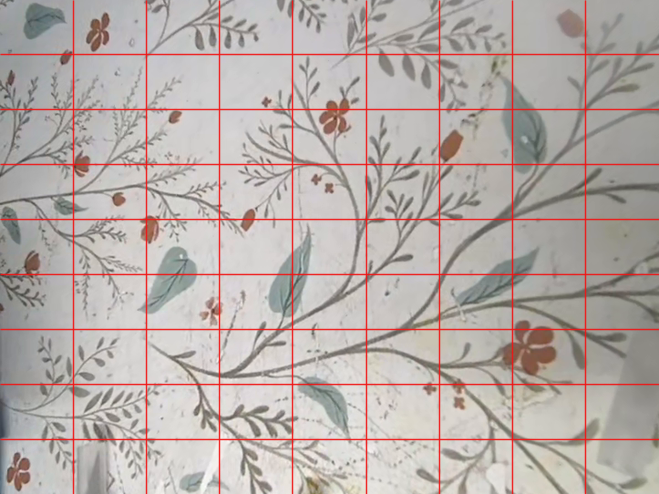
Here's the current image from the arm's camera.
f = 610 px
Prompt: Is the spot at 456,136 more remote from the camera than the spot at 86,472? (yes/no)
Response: No

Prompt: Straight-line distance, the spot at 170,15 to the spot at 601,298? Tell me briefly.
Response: About 8.4 inches, straight-line.

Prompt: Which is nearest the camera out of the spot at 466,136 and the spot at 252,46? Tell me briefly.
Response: The spot at 466,136, it seems.

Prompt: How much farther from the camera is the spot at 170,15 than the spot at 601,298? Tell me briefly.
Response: By about 4.1 inches.

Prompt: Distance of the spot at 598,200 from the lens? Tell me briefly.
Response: Looks like 7.3 inches.

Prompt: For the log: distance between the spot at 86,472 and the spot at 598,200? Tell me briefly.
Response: roughly 9.0 inches

